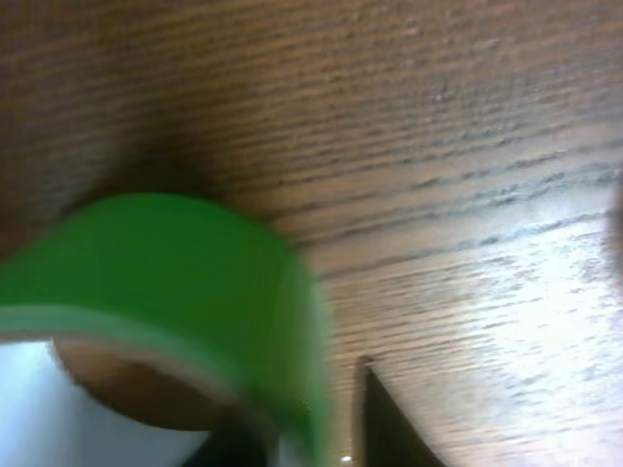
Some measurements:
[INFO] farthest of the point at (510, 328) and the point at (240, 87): point at (510, 328)
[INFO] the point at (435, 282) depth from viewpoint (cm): 11.3
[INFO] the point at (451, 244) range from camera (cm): 10.9
